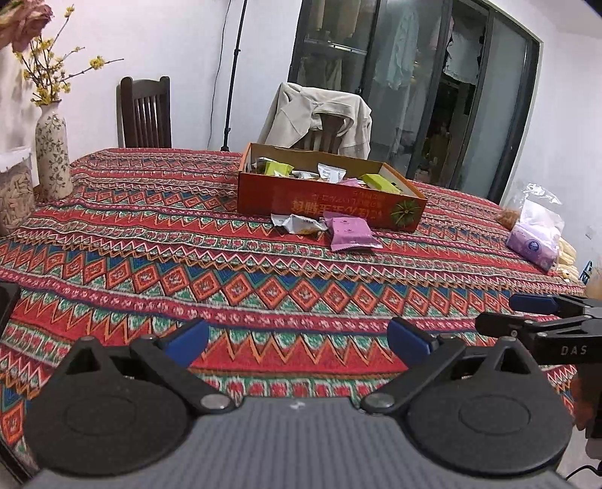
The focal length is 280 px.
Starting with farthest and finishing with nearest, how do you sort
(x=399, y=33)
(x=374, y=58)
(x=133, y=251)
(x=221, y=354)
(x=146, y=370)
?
(x=399, y=33) > (x=374, y=58) > (x=133, y=251) > (x=221, y=354) > (x=146, y=370)

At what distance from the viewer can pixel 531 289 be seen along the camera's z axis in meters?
0.39

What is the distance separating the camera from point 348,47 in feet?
6.34

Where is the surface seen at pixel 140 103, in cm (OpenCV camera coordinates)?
(-57.6, -53.7, 80.1)

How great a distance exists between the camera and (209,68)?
4.569 feet

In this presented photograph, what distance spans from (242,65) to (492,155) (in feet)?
7.72

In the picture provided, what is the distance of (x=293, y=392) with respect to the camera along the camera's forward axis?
202 mm

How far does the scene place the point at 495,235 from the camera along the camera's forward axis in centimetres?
57.9

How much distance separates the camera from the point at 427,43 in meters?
1.84

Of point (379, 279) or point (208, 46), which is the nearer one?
point (379, 279)

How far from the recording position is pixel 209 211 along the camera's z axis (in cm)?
43.1

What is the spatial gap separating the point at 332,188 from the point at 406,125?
7.647 feet

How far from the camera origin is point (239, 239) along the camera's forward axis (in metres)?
0.38

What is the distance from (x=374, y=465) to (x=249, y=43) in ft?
6.68

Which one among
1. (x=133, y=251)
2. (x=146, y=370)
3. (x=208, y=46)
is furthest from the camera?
(x=208, y=46)

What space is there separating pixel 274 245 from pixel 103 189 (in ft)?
1.23

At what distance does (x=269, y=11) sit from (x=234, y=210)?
1804 mm

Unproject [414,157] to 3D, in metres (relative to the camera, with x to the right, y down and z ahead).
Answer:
(0.976, -0.793, 2.143)

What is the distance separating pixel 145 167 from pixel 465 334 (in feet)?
2.27

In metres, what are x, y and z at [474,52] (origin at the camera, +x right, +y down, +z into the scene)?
(1.923, -2.161, 2.030)

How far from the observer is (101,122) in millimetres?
637

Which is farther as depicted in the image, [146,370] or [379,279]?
[379,279]

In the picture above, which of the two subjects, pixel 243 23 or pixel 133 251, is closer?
pixel 133 251
